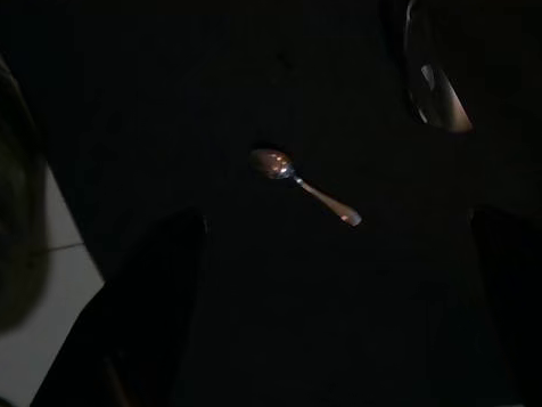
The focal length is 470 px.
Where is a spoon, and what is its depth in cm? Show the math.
Location: (273, 164)
Opposite edges: (252, 151), (356, 212)
Apparent size = √((356 - 252)² + (212 - 151)²) = 121 px
Actual size ≈ 13.3 cm
Distance = focal length × actual size / apparent size = 470 × 13.3 / 121 = 51.7 cm
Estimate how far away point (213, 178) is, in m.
0.500
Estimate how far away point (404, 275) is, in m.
0.541
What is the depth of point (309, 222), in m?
0.517
